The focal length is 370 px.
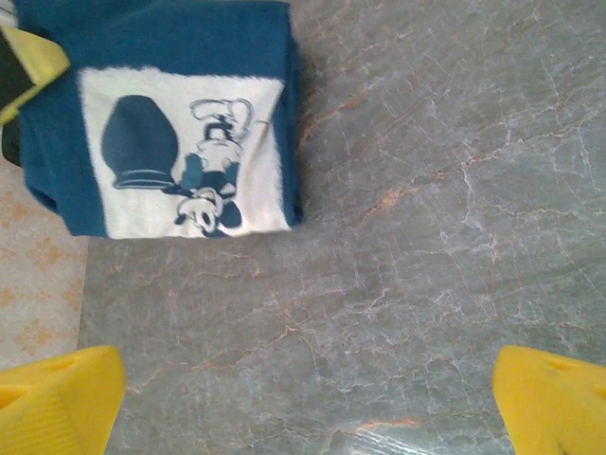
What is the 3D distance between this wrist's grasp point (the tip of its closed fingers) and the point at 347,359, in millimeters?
229

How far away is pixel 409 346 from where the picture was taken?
27.7 cm

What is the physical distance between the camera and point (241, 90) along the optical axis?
308 millimetres

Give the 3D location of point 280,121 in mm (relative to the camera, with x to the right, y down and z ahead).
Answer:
(-22, -88, 317)

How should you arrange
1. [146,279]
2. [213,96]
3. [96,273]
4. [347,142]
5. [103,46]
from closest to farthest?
1. [103,46]
2. [213,96]
3. [347,142]
4. [146,279]
5. [96,273]

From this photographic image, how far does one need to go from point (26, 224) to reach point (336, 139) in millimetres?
580

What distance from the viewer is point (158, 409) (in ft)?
1.481

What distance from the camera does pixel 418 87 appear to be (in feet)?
0.974

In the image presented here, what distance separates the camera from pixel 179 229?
338 mm

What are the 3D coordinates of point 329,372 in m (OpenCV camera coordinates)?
(0.019, 0.126, 0.315)

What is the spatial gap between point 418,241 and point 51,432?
25.3 centimetres

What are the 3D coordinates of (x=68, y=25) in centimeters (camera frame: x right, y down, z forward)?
(-17.0, -14.2, 26.2)

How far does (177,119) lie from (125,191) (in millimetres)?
74

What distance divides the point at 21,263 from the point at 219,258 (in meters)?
0.428

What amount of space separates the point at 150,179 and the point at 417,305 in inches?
9.38

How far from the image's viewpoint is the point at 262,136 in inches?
12.35

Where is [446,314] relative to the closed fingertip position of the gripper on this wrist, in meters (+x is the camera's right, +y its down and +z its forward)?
(0.099, 0.029, 0.170)

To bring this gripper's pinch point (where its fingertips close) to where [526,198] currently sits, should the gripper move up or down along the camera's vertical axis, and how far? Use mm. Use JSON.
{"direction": "up", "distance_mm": 52}

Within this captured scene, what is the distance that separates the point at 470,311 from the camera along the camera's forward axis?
254mm

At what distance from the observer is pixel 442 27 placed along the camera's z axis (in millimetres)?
290

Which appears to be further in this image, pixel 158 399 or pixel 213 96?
pixel 158 399

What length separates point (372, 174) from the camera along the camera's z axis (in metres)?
0.312

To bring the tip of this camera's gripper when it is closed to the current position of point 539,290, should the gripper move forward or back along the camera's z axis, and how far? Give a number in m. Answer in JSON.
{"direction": "forward", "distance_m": 0.138}

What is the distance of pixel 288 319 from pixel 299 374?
0.049 metres

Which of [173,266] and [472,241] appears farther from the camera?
[173,266]

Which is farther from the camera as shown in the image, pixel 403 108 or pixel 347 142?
pixel 347 142

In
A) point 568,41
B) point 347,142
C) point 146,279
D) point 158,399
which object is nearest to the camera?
point 568,41
